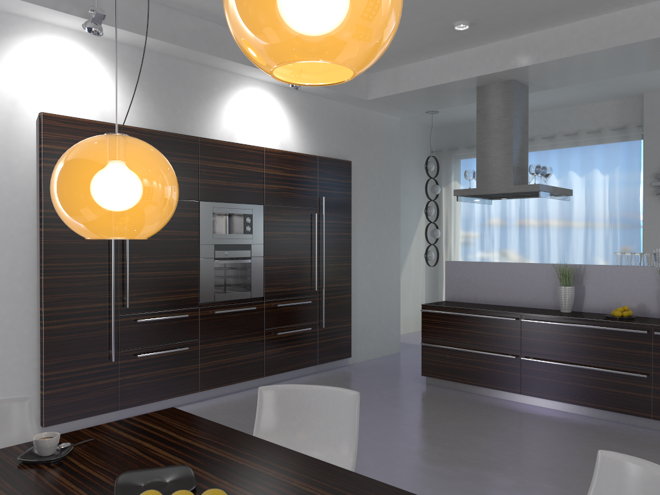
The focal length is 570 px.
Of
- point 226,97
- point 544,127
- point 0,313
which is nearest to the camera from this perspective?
point 0,313

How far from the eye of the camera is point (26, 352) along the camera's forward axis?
4310mm

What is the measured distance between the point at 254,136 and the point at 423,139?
4.56m

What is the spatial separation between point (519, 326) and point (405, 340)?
355cm

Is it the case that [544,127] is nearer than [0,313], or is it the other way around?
[0,313]

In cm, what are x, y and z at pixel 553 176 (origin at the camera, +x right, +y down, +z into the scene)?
(334, -105, 853)

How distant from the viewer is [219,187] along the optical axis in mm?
5528

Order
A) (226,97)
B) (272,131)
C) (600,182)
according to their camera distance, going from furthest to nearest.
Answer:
(600,182) → (272,131) → (226,97)

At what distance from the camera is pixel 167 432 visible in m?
2.20

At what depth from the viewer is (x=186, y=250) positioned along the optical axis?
17.3 feet

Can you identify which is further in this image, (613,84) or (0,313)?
(613,84)

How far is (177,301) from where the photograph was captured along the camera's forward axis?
5.19 m

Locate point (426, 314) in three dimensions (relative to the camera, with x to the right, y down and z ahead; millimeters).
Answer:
(1016, 710, 6026)

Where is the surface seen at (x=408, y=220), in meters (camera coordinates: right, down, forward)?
(1.29, -0.45, 9.45)

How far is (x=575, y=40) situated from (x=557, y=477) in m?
3.74

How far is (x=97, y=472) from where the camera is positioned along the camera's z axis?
1826 mm

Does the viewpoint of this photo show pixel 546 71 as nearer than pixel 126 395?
No

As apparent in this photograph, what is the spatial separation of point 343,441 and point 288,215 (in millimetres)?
3773

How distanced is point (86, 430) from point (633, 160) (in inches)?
304

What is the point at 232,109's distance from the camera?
5.72 metres

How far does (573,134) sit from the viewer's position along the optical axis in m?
8.32

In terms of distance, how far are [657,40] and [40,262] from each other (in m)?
5.30

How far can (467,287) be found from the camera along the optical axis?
6.22 m
